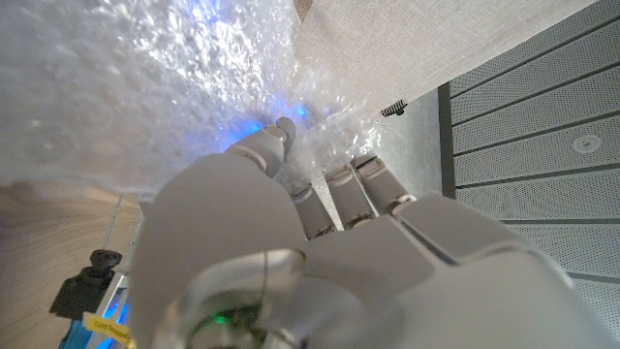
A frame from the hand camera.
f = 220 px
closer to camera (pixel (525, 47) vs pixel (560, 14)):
Pixel (560, 14)
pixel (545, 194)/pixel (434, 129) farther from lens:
Pixel (434, 129)
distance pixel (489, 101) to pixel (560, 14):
87.9 centimeters
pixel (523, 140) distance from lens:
110.0 centimeters
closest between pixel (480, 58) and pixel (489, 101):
Pixel (480, 58)
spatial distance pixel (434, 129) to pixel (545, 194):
62.7 centimeters
